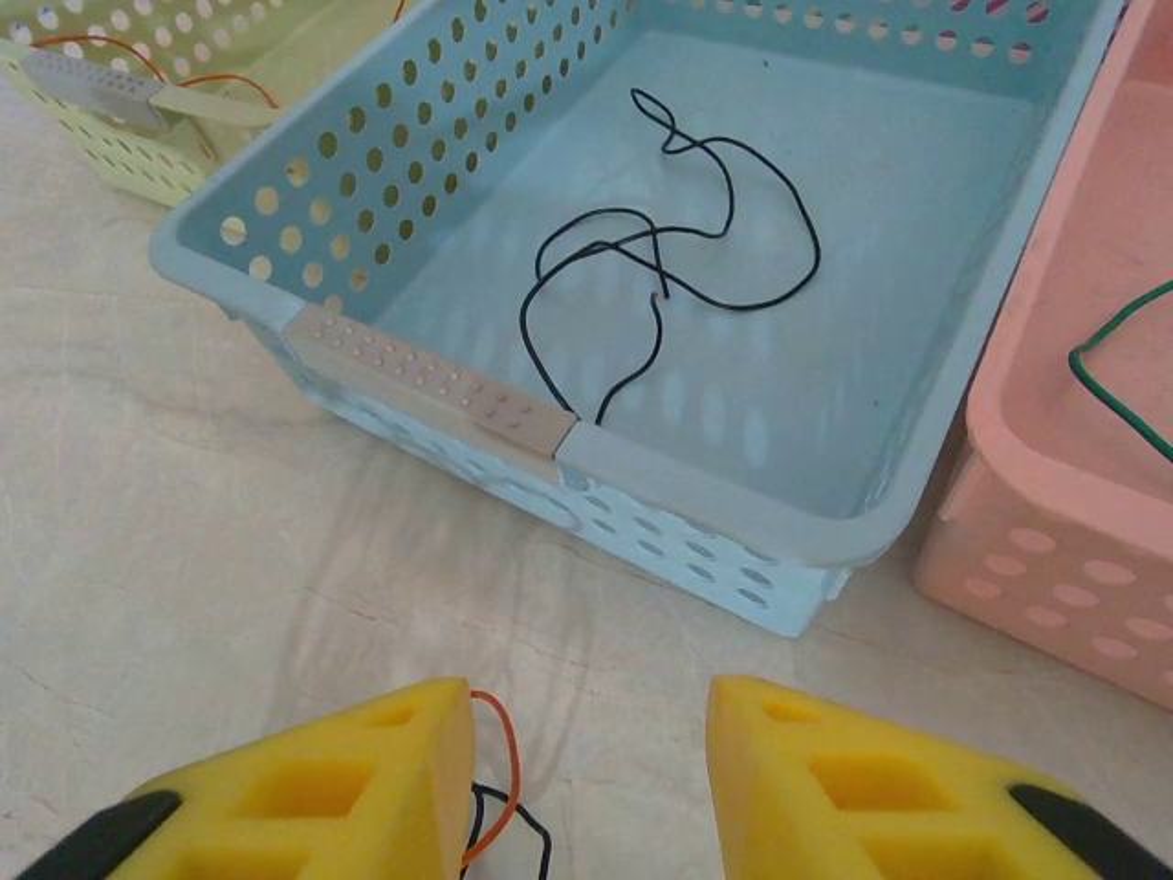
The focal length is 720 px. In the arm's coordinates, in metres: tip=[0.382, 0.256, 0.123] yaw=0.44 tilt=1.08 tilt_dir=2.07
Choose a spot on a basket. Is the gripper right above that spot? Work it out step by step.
Basket: pixel (372, 233)
Where the gripper would land: (634, 830)
Offset right in the picture ~ -0.086 m
Offset up in the picture ~ 0.194 m
Picture right, in the arm's axes = (cos(yaw), sin(yaw)) = (cos(0.44), sin(0.44)) = (0.905, 0.426)
Picture up, in the arm's axes = (-sin(yaw), cos(yaw)) = (-0.426, 0.905)
Move = offset right * picture right + offset up * picture up = -0.086 * (0.905, 0.426) + 0.194 * (-0.426, 0.905) = (-0.160, 0.139) m
Goal = tip + move = (0.382, 0.256) + (-0.160, 0.139) = (0.222, 0.395) m
Length of the move = sqrt((-0.160)**2 + 0.139**2) = 0.212 m
Lined up (within 0.02 m)? 0.212 >= 0.02, so no
